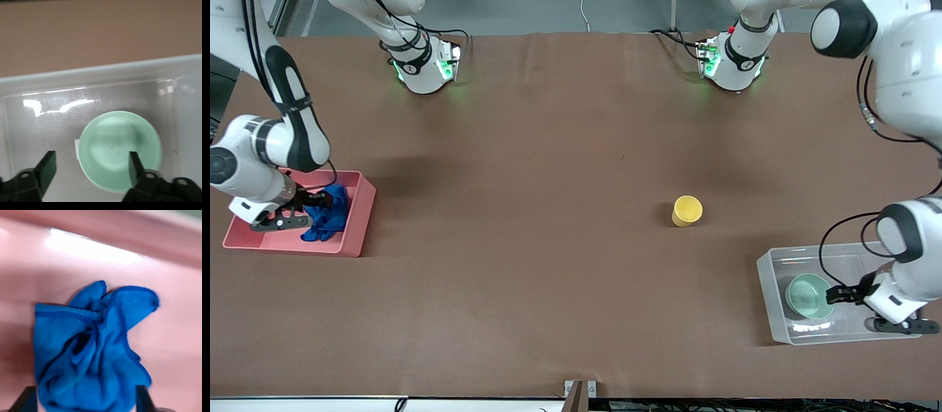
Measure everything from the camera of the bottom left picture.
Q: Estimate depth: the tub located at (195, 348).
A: 25.0 cm
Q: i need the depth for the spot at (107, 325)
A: 19.2 cm
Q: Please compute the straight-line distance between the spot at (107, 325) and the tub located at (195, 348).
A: 12.7 cm
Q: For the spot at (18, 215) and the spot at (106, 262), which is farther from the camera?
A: the spot at (106, 262)
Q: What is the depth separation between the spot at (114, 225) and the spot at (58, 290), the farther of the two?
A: 4.7 cm
